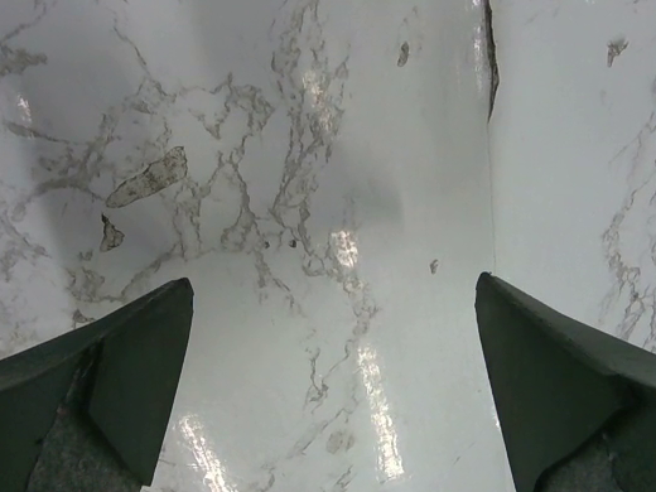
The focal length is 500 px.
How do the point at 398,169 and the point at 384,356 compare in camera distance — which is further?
the point at 384,356

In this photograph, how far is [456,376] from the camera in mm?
217

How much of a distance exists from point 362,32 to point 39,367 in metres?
0.120

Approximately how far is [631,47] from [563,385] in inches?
5.78

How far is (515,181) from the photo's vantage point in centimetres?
18.4

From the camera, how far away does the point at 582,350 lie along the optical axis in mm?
89

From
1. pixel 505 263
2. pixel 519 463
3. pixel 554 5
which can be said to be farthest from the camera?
pixel 505 263

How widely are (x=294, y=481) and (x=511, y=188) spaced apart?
0.150m

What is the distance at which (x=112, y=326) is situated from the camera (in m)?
0.105

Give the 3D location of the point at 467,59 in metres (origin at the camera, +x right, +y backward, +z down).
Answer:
(0.046, -0.159, -0.061)

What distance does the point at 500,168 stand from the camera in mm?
180

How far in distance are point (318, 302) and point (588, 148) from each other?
12.1cm

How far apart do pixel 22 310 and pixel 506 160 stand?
0.550 feet

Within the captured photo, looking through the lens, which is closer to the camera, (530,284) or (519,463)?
(519,463)

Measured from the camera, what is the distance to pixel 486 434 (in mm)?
240

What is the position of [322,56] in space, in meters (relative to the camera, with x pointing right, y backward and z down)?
(-0.002, -0.145, -0.056)

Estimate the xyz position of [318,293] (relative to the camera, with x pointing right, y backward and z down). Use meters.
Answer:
(-0.003, -0.178, 0.017)

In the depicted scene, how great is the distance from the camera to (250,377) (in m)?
0.184

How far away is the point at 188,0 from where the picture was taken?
0.129 m

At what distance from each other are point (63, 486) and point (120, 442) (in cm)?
2.0

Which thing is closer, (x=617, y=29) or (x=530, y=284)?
(x=617, y=29)

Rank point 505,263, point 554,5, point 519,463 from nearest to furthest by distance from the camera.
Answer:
1. point 519,463
2. point 554,5
3. point 505,263

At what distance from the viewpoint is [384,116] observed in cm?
15.8
